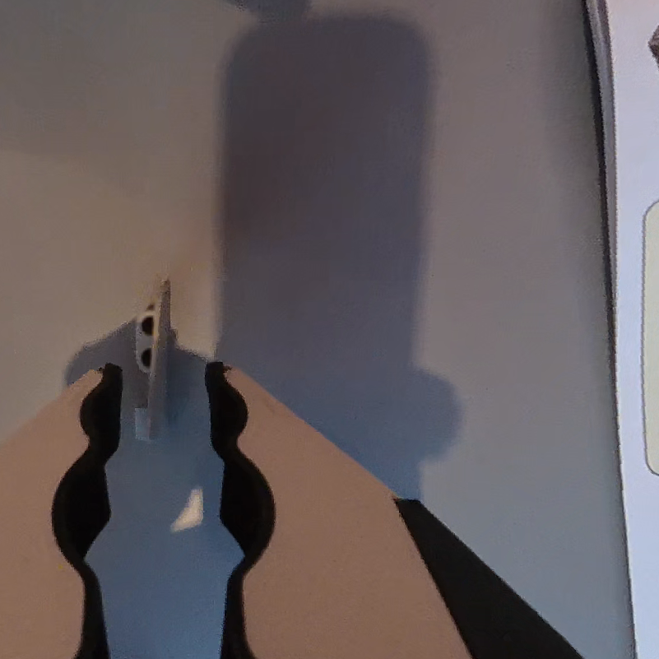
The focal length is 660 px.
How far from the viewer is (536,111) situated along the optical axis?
181 millimetres

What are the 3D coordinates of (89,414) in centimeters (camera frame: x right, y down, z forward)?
(-4.2, 1.5, 10.8)

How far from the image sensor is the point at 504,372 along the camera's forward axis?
179mm

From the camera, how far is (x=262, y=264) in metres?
0.172

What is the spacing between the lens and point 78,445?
0.320ft

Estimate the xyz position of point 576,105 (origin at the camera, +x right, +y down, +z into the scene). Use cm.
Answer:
(5.3, -4.9, 18.2)

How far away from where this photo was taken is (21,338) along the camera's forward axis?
0.535 ft

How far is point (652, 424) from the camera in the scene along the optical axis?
0.591ft

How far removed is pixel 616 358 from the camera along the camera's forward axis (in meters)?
0.179

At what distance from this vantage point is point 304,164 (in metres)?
0.174

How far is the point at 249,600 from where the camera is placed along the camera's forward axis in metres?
0.075
